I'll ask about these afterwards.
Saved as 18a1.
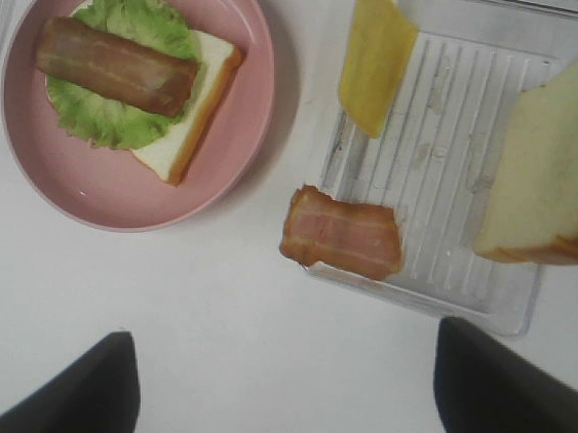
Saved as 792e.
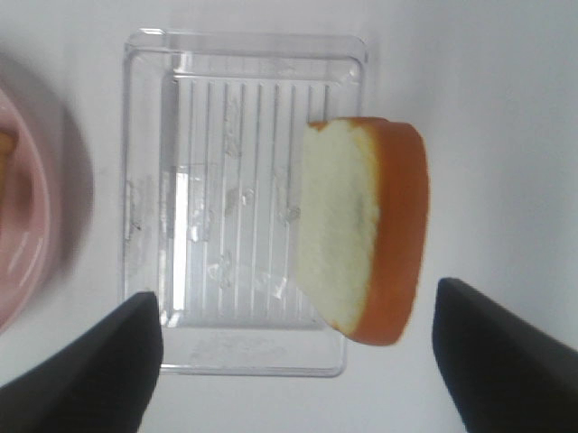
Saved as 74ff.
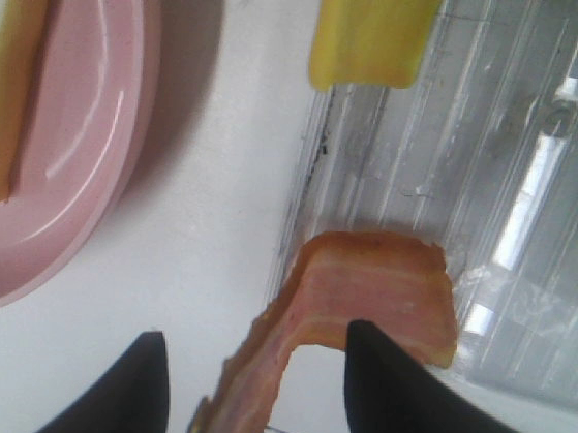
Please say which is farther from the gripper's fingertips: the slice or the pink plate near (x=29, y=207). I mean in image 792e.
The pink plate.
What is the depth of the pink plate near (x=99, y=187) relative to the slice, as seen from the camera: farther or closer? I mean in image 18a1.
Farther.
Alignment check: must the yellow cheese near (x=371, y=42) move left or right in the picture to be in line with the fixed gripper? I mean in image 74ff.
Left.
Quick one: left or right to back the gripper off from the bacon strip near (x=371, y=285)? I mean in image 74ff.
Left.
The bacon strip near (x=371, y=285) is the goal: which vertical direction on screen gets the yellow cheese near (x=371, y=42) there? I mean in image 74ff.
Down.
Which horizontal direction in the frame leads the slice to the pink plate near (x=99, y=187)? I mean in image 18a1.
Left.
